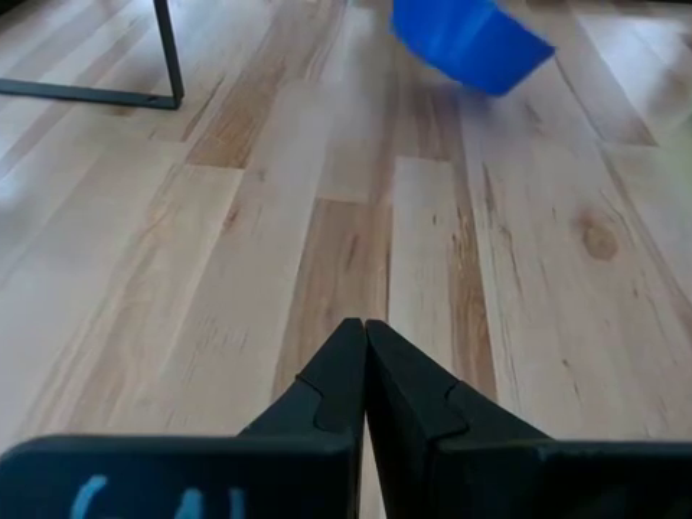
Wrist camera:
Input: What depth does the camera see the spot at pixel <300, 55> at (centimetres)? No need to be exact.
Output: 39 cm
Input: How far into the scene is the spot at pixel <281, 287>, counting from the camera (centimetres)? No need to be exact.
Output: 22 cm
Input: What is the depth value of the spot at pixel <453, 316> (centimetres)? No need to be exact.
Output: 21 cm
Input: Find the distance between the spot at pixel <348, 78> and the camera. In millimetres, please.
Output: 364 mm
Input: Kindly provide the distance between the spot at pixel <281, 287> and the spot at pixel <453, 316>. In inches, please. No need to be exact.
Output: 3 in
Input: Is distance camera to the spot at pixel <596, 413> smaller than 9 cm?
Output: no
